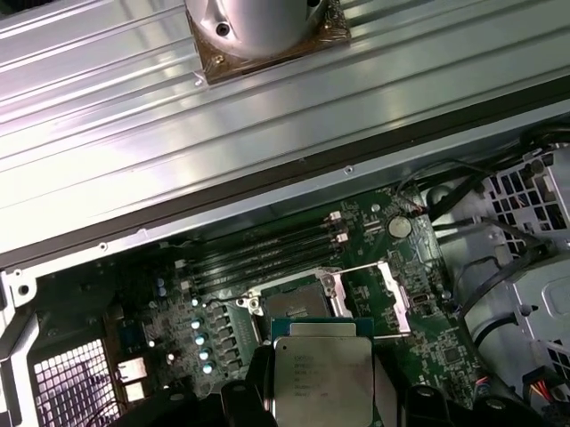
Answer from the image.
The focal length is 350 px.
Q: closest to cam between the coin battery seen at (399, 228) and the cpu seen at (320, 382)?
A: the cpu
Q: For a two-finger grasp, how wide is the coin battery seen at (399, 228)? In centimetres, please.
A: 2.3cm
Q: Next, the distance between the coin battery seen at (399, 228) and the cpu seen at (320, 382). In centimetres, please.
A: 20.9cm
